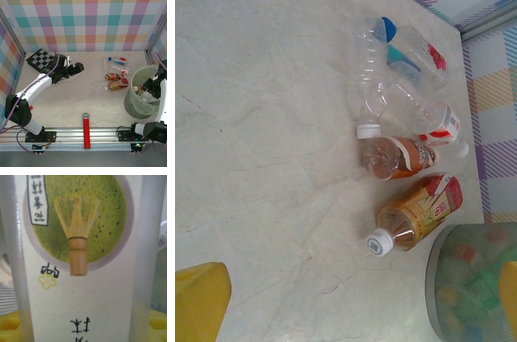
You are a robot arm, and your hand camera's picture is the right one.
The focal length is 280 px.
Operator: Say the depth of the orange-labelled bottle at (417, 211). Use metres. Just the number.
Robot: 0.361
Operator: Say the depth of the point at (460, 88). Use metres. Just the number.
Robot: 0.629
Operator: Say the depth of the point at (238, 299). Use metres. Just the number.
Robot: 0.263
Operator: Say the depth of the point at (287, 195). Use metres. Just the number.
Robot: 0.309
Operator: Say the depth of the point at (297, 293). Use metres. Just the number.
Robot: 0.303
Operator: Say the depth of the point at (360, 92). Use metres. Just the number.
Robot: 0.372
